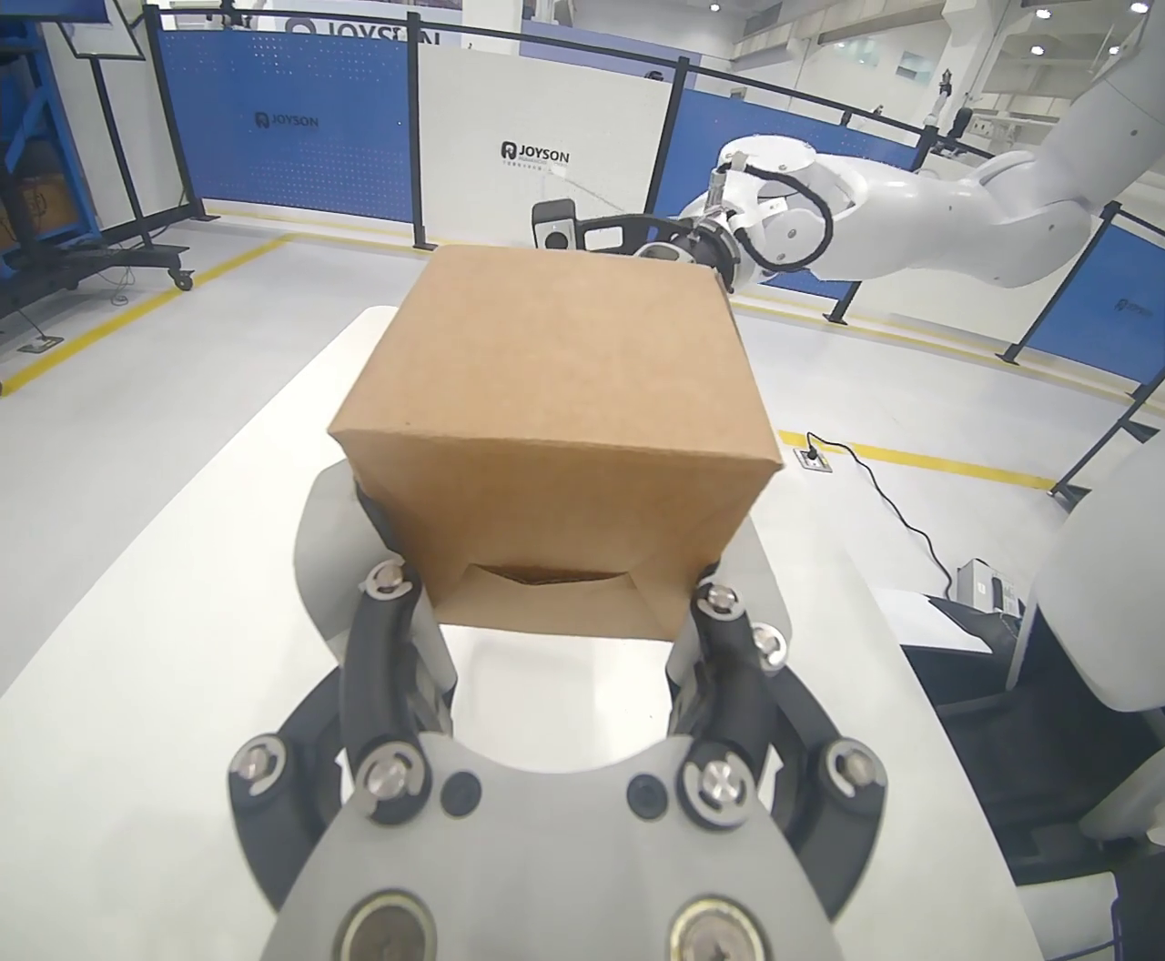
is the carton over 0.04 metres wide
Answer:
Yep
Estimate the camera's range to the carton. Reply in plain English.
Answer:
Roughly 0.080 metres from the viewpoint.
